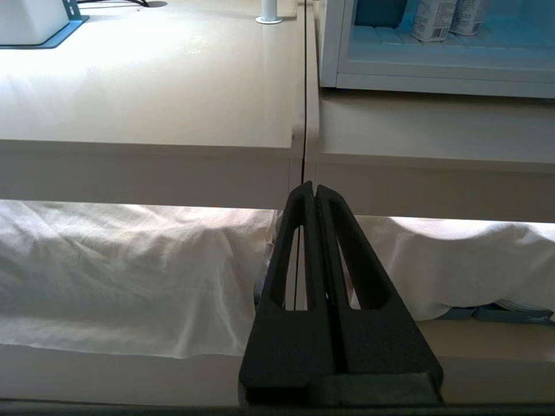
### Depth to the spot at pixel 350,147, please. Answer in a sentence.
Its depth is about 443 millimeters.

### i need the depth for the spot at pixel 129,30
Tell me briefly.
Estimated at 744 millimeters.

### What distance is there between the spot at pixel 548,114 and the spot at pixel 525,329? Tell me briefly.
~522 millimeters

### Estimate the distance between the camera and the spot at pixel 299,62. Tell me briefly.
Maybe 563 millimeters.

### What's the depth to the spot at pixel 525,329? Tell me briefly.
Depth: 804 millimeters.

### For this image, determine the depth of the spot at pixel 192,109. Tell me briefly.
Roughly 502 millimeters.

